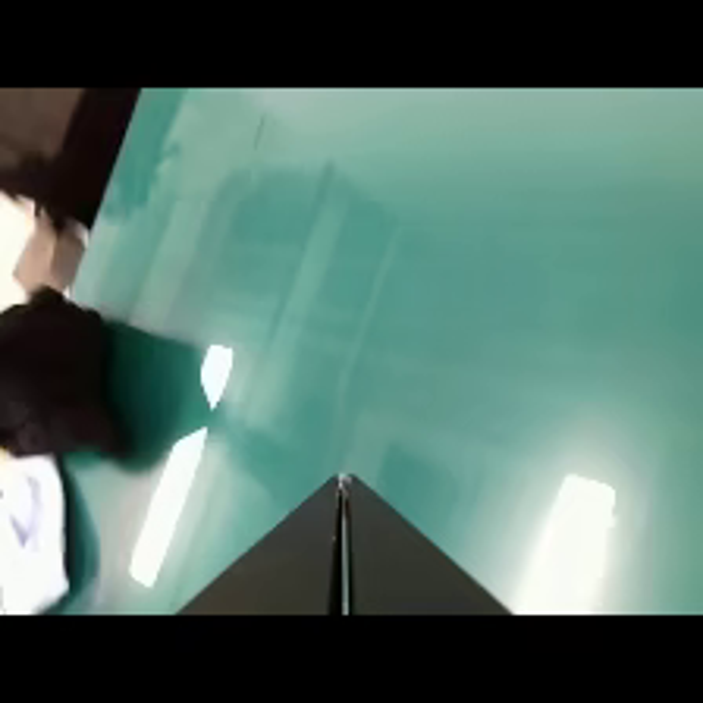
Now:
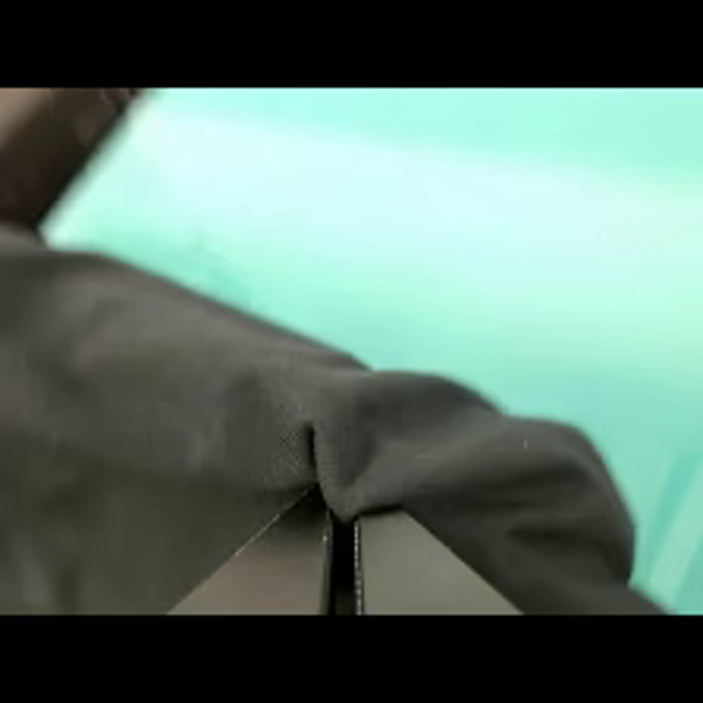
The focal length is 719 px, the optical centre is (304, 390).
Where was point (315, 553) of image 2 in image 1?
on the gripper
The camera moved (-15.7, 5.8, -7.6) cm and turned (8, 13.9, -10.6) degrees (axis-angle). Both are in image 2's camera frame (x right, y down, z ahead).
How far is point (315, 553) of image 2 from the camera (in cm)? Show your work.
Match in image 1: it moves with the camera, so can't triangulate
Depth by eye ~ 12.7 cm
